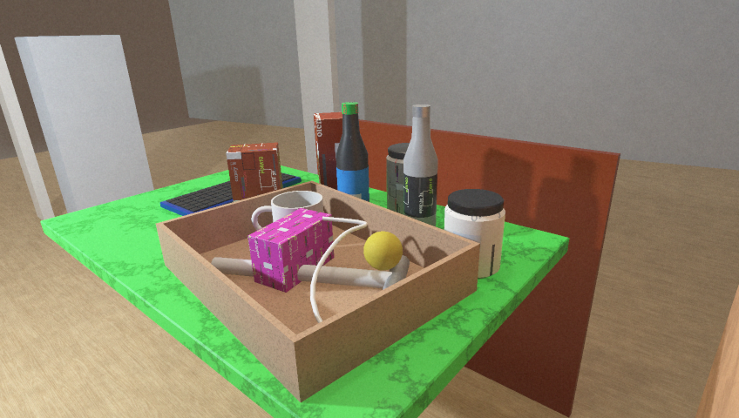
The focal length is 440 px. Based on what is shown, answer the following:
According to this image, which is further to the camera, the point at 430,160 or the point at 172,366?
the point at 172,366

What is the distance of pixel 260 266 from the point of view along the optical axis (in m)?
0.644

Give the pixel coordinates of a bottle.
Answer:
(421, 170)

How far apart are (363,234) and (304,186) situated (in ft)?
0.548

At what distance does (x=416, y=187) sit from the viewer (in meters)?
0.763

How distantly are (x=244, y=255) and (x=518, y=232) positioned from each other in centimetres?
48.9

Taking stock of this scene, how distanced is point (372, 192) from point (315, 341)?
0.617 meters

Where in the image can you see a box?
(289, 247)

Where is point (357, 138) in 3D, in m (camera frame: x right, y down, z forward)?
(-0.021, -0.126, 0.795)

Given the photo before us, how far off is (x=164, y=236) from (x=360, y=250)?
31.0 centimetres

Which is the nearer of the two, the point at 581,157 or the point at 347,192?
the point at 347,192

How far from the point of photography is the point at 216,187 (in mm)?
1041

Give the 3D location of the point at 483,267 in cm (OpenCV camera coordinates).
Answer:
(16.7, 8.6, 64.7)

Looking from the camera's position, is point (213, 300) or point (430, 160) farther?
point (430, 160)

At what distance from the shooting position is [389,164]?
846mm

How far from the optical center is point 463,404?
1.215 metres

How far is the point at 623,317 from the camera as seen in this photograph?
1.558 m

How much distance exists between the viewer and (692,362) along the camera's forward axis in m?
1.341

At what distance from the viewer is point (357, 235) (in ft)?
2.626
